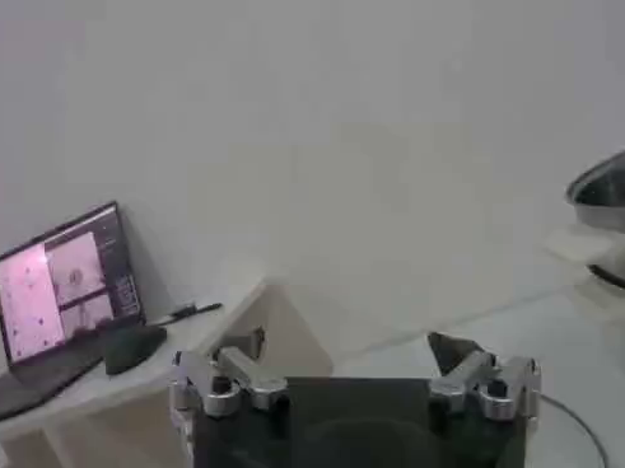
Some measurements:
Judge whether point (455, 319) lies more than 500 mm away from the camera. Yes
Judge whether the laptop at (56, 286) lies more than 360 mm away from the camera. Yes
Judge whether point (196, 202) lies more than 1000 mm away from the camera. No
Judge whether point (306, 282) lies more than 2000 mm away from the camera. No
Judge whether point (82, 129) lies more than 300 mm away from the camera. Yes
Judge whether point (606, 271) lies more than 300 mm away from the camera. Yes
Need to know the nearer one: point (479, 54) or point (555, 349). Point (555, 349)
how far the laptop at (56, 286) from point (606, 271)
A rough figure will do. 938 mm
